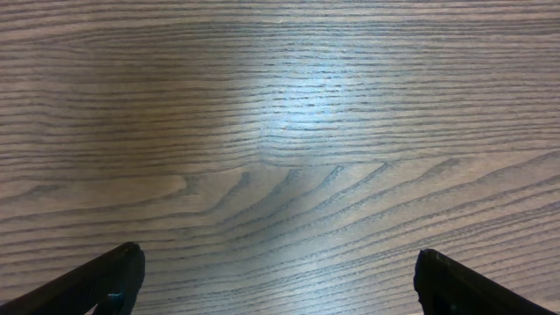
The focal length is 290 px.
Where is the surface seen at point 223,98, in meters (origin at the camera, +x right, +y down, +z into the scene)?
(-0.034, -0.036, 0.174)

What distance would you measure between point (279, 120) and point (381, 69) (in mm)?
75

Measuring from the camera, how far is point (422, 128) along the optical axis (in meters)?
0.19

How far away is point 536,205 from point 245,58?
0.24m

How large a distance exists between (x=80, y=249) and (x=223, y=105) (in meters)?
0.13

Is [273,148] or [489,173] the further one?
[489,173]

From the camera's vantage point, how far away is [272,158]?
18.3cm

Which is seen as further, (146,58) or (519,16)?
(519,16)

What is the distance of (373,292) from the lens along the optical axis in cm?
20.8

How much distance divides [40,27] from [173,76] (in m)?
0.07

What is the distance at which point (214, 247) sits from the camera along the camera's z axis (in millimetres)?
187

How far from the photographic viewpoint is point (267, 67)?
0.17 meters

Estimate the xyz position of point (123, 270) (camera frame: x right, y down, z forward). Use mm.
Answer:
(-46, 33, 84)

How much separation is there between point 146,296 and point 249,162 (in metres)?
0.11

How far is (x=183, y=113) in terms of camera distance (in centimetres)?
17.2

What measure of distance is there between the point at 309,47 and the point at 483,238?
190mm

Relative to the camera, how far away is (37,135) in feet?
0.54

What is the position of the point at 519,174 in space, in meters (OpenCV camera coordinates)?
(0.177, 0.013, 0.208)

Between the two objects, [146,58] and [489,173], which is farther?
[489,173]

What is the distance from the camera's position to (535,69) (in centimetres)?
19.7

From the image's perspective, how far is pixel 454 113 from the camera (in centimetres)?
19.4
